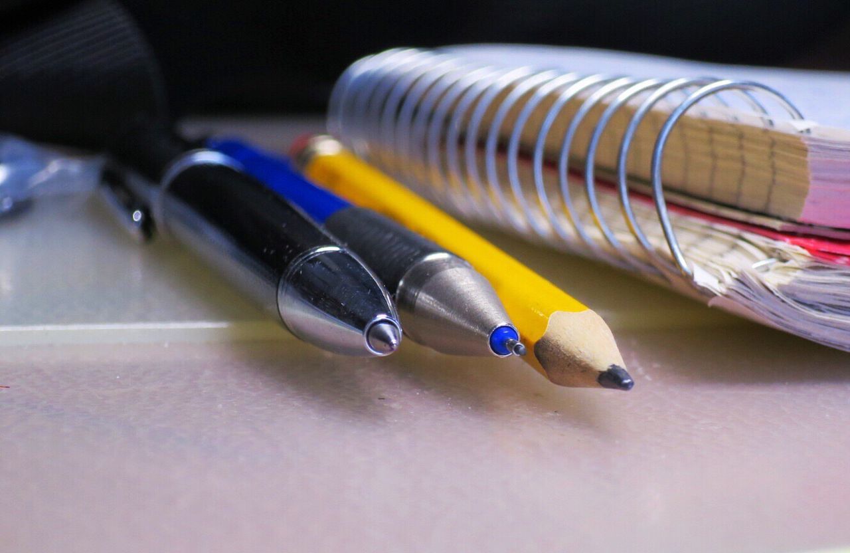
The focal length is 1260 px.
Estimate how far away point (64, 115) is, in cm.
25.7
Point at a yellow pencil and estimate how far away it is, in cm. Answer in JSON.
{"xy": [515, 284], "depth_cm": 14.8}
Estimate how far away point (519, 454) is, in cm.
13.5
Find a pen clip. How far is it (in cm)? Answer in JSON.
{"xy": [126, 204], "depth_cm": 19.7}
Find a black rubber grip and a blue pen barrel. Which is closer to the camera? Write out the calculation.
Black rubber grip: pixel (380, 242), depth ≈ 15.5 cm
Blue pen barrel: pixel (282, 179), depth ≈ 18.9 cm
Compare the depths: 15.5 < 18.9
Answer: black rubber grip
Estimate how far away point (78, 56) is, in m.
0.252
